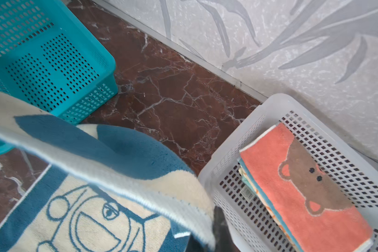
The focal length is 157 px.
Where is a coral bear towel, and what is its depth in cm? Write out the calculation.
Location: (304, 189)
Endpoints: (277, 221), (330, 179)
Apparent span = √((330 - 277)² + (221 - 179)²) = 68 px
Physical span ≈ 13.8 cm
Depth = focal length × physical span / apparent span = 157 × 13.8 / 68 = 31.9 cm
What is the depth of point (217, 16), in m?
0.351
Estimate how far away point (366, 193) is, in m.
0.319
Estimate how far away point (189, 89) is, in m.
0.438
